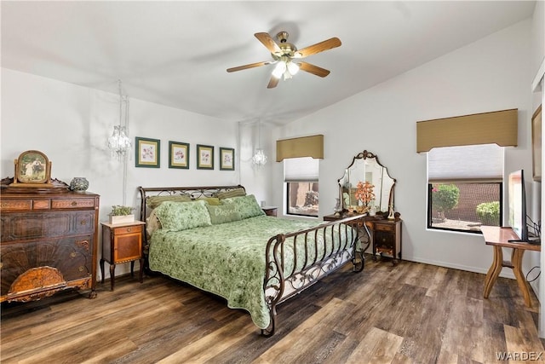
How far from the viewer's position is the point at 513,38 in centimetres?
358

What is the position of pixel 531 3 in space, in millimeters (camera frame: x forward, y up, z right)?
(3109, 2076, 3025)

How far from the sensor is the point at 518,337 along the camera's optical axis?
228 centimetres

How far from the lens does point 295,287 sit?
269cm

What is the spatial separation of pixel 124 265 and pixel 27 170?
172 centimetres

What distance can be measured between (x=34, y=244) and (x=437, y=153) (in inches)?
210

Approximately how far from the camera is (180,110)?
457 cm

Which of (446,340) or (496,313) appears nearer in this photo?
(446,340)

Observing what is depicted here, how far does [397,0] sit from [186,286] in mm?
4007

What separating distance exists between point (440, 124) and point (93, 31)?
4.56 meters

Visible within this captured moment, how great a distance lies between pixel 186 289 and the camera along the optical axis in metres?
3.32

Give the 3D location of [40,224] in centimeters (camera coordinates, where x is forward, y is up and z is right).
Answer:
(269, -43, -234)

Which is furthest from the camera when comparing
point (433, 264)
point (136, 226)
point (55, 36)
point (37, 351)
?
point (433, 264)

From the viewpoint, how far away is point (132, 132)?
3959mm

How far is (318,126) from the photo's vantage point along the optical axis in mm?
5520

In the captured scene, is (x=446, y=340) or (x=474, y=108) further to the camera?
(x=474, y=108)

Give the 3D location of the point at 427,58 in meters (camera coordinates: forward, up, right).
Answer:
(4.11, 1.90, 2.39)

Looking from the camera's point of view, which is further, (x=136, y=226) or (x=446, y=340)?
(x=136, y=226)

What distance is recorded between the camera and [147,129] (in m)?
4.12

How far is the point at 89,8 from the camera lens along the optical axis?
222cm

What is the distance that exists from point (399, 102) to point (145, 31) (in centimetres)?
389

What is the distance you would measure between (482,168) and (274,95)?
11.0ft

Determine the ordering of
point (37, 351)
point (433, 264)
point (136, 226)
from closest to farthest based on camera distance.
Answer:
point (37, 351)
point (136, 226)
point (433, 264)
